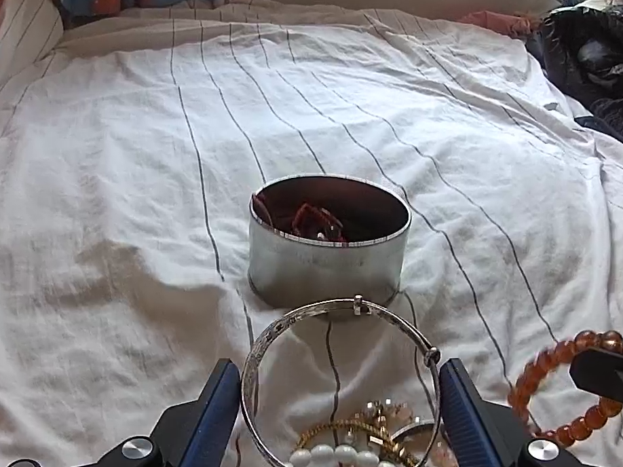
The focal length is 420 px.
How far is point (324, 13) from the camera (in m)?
0.857
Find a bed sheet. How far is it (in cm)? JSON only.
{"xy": [67, 227], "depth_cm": 23.3}
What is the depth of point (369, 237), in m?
0.276
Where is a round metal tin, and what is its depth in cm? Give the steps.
Pixel: (328, 254)
Endpoints: (249, 241), (406, 242)
Apparent size = √((406 - 249)² + (242 - 241)²) = 157 px
Physical size ≈ 8.7 cm
Depth = focal length × physical size / apparent size = 420 × 8.7 / 157 = 23.3 cm
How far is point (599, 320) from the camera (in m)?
0.253
